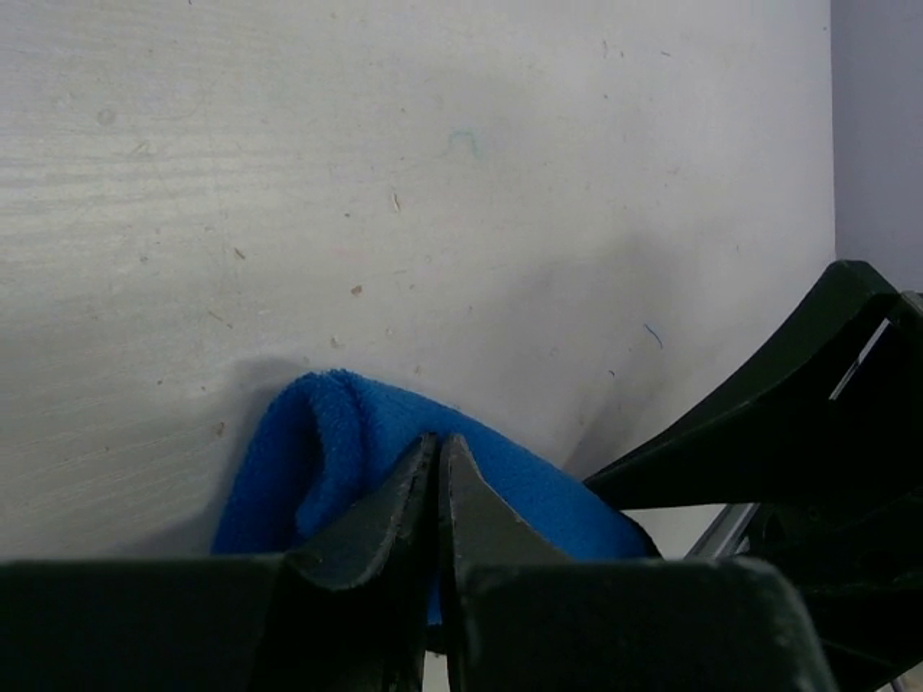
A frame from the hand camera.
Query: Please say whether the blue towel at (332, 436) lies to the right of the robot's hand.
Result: No.
